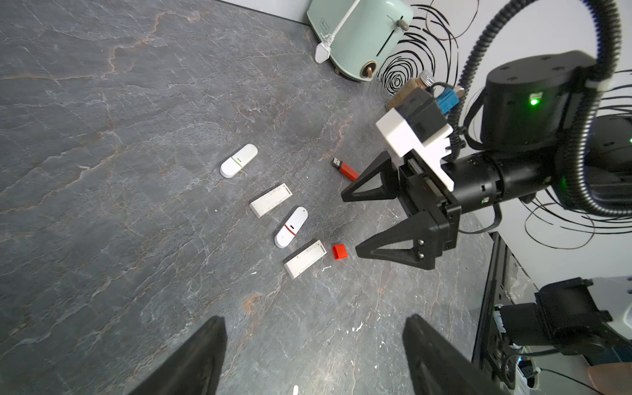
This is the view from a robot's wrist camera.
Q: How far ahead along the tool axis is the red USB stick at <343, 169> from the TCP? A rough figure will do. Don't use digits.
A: two hundred eighty-five millimetres
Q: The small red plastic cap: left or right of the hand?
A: right
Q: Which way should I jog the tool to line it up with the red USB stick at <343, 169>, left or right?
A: right
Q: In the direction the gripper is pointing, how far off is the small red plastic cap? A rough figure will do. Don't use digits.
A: one hundred sixty-eight millimetres
